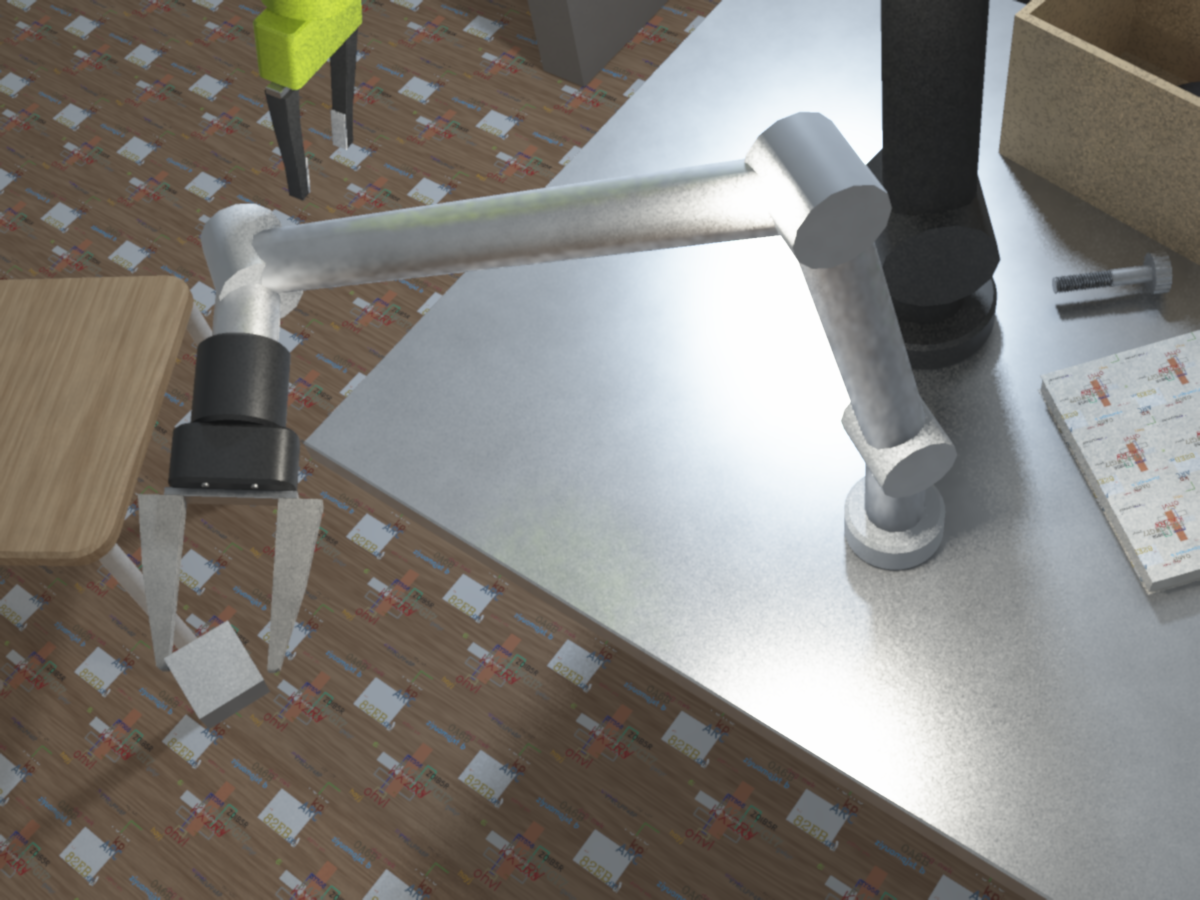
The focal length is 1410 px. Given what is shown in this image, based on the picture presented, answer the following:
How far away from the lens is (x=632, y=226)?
0.864 m

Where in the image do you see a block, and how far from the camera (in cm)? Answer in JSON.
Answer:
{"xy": [217, 675], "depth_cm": 94.1}

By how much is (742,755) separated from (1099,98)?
99.8 cm

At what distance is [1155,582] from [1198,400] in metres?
0.179

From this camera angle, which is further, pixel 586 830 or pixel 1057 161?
pixel 586 830

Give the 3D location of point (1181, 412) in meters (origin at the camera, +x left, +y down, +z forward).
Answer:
(-0.488, -0.032, 1.183)

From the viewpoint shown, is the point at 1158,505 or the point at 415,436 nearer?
the point at 1158,505

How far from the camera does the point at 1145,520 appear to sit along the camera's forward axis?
1.133m

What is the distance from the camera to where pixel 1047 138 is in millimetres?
1337

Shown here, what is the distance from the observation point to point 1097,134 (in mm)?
1283

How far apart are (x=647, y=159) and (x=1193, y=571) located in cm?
68.2

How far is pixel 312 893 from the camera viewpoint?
1873 mm

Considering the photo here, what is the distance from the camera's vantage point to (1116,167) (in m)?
1.292

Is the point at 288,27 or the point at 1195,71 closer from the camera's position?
the point at 288,27

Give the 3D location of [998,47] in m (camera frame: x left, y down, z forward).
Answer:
(-0.421, -0.425, 1.487)

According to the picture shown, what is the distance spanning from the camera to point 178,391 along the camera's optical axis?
2.398 meters

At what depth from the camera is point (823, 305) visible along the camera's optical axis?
2.921 ft

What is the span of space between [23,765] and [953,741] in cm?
148.7
